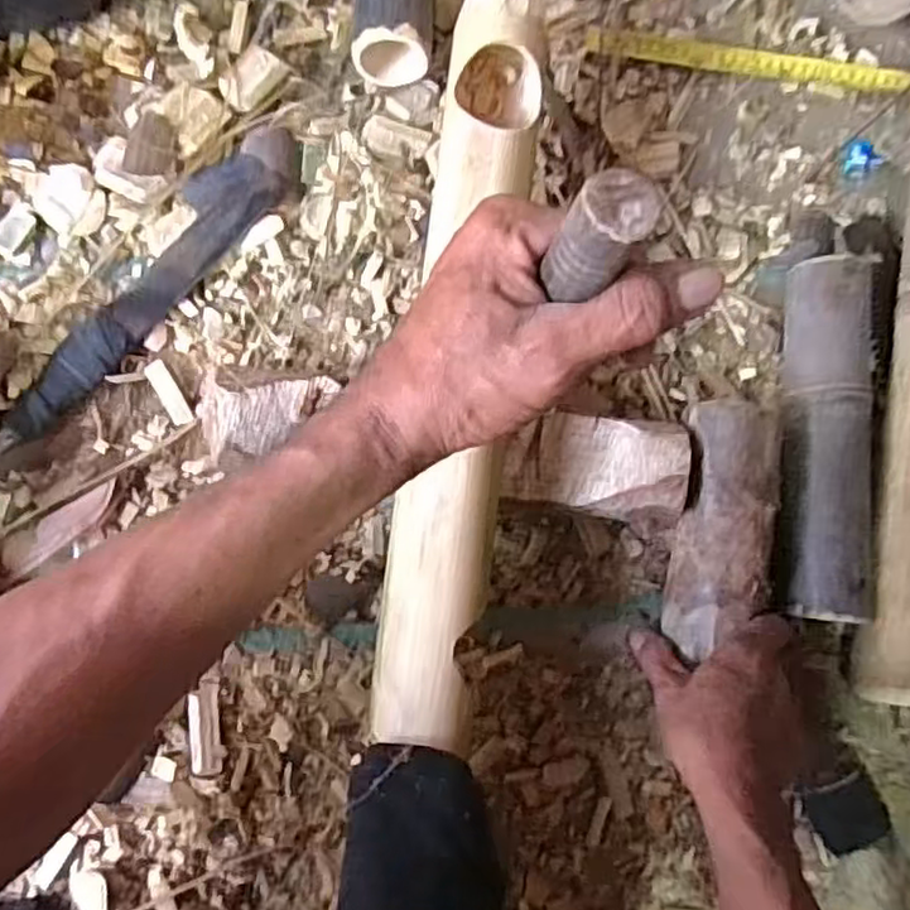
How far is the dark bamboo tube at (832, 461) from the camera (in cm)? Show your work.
Edge pixels: (834, 252), (830, 624)
Physical span: about 27.2 cm
Apparent span = sqrt((834 - 830)^2 + (624 - 252)^2) = 372 px
Focal length: about 830 px
Distance = focal length * physical span / apparent span = 830 * 27.2 / 372 = 60.7 cm
